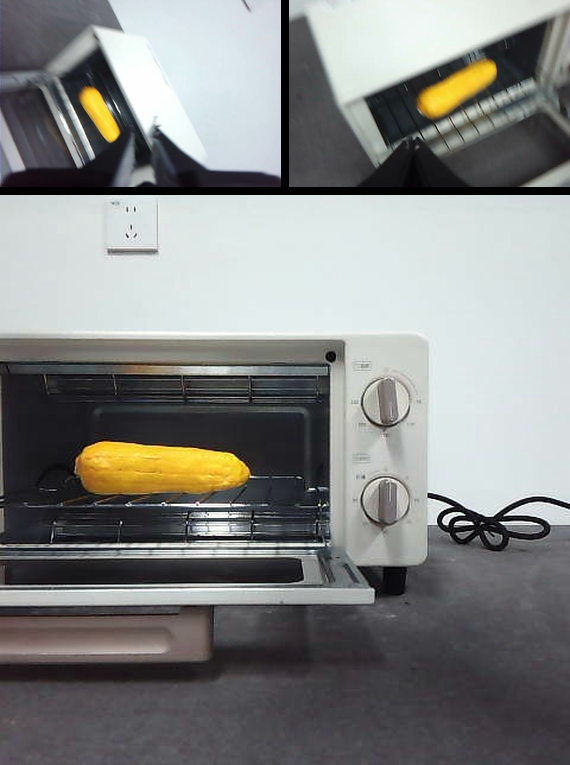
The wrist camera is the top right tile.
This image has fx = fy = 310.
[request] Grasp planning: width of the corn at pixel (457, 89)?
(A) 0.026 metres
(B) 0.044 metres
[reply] (B)
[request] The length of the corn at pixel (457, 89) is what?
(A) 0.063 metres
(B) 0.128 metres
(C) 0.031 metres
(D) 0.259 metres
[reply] (B)
